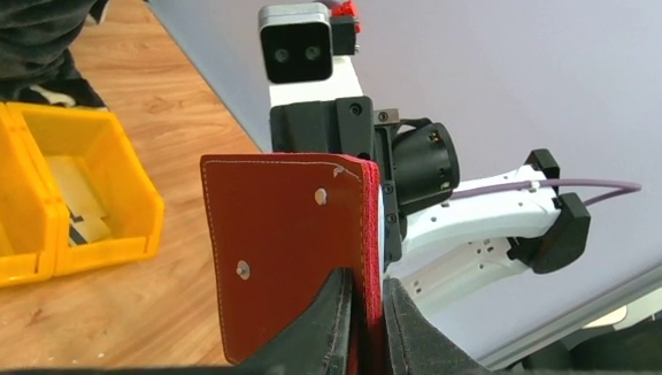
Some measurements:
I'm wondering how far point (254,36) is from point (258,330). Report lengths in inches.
36in
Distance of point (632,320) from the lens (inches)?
111in
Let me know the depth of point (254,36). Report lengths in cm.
99cm
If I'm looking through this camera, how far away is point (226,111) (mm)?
959mm
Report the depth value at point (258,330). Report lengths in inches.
7in
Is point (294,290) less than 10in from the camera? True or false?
true
